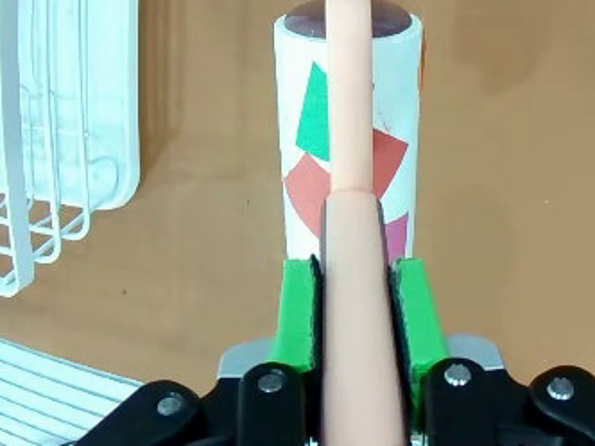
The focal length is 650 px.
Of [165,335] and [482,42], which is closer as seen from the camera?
[482,42]

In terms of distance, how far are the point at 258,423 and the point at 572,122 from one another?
0.326m

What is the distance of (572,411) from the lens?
0.325ft

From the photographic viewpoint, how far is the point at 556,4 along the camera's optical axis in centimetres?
34.3

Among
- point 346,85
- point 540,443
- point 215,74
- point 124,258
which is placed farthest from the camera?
point 124,258

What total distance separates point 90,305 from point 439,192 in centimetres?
29.9

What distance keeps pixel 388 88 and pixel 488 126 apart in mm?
212

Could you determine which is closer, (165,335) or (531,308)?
(531,308)

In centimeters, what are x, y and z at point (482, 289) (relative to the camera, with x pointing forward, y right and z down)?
(41.5, 12.1, 4.5)

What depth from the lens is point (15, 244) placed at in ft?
1.062

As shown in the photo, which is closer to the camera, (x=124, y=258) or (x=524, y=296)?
(x=524, y=296)

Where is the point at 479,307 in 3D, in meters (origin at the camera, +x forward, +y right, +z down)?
(0.419, 0.120, 0.058)

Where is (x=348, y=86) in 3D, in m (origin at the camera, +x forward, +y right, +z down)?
(0.167, 0.013, -0.036)

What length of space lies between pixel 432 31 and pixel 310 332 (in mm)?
287

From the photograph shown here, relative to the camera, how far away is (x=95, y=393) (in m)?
0.627

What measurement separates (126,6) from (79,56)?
0.175ft

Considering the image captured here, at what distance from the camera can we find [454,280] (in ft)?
1.373

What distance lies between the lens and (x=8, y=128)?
0.307 metres

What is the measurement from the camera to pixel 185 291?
48.2cm

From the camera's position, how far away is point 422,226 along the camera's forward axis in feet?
1.352

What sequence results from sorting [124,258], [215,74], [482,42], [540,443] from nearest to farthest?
1. [540,443]
2. [482,42]
3. [215,74]
4. [124,258]

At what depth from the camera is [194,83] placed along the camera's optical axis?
16.73 inches

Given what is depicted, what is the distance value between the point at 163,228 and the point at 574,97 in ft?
0.972
